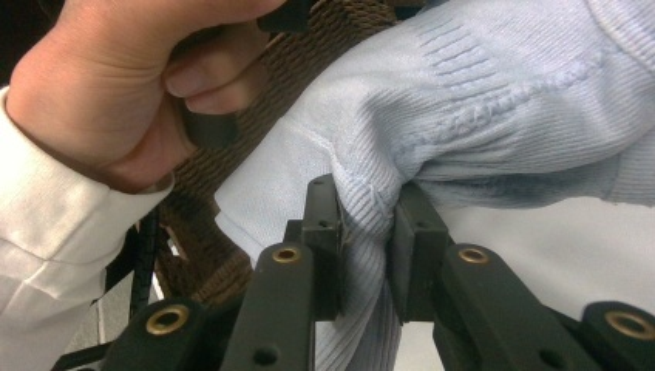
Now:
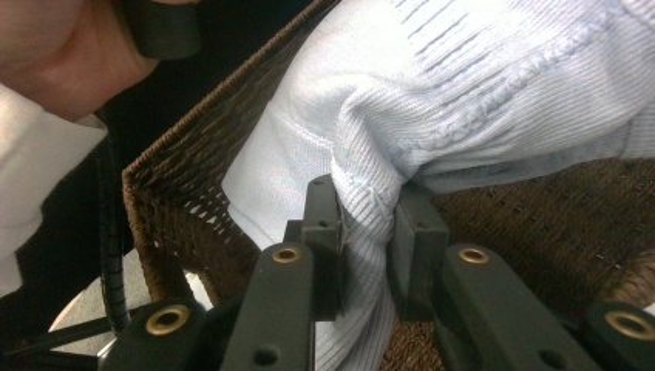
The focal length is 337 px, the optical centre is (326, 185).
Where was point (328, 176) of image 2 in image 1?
moved
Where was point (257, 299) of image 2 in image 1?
on the gripper
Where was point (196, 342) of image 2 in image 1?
on the gripper
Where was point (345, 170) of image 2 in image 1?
moved
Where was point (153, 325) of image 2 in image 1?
on the gripper
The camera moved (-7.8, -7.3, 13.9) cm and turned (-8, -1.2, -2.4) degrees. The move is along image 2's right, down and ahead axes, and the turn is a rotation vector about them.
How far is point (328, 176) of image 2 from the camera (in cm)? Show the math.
Same point in image 1: it moved, so can't triangulate
Depth ≈ 10.3 cm
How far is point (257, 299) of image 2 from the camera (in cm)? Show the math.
Same point in image 1: it moves with the camera, so can't triangulate
Depth ≈ 5.8 cm
